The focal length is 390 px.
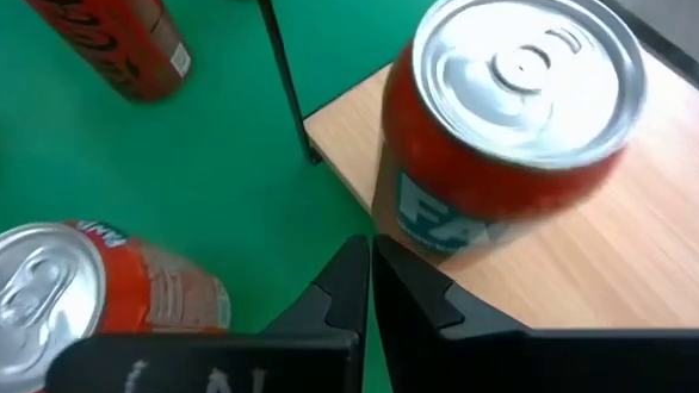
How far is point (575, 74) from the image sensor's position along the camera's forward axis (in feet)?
0.300

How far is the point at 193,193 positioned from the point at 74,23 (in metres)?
0.118

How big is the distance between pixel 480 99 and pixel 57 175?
0.299 m

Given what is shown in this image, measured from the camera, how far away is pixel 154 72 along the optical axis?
0.256 meters

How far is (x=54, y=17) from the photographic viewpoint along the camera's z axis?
0.663ft

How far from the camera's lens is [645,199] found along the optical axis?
0.206 meters

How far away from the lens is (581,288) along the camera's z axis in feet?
0.629

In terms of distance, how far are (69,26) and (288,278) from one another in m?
0.191

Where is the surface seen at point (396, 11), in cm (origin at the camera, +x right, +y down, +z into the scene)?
(3.8, -14.9, 30.7)

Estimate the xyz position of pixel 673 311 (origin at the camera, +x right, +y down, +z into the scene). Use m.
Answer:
(0.154, 0.055, 0.188)

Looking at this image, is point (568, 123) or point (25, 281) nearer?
point (568, 123)

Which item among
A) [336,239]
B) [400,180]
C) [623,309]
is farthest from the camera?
[336,239]

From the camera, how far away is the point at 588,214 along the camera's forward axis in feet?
0.668

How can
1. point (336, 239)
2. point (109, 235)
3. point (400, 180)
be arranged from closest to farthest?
1. point (400, 180)
2. point (109, 235)
3. point (336, 239)

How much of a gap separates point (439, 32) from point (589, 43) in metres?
0.037

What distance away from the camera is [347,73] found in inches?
11.38

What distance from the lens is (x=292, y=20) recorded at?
307mm

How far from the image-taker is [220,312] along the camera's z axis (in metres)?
0.209

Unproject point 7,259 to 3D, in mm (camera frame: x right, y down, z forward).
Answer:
(-114, 21, 125)

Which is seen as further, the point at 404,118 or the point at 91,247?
the point at 91,247

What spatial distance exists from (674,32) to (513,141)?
66.04 inches

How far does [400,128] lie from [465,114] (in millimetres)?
18

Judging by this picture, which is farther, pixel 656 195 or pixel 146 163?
pixel 146 163
